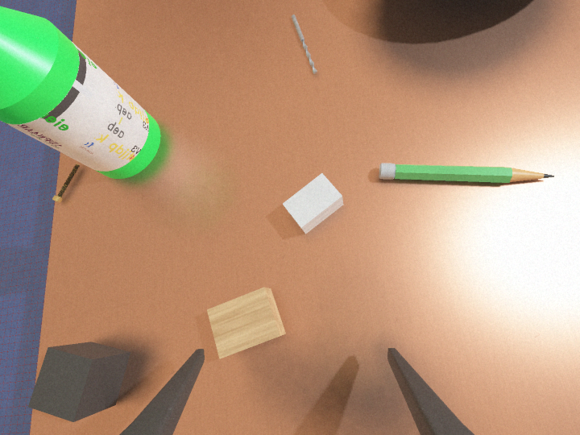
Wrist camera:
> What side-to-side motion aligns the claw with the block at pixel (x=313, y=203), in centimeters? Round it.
Right by 1cm
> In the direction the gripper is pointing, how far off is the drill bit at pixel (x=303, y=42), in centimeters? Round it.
12cm
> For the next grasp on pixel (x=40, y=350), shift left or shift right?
Left
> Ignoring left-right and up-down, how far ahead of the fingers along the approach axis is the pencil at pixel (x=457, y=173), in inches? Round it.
2in
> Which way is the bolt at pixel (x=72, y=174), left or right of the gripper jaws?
Left
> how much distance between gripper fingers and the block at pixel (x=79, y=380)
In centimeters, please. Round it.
12cm
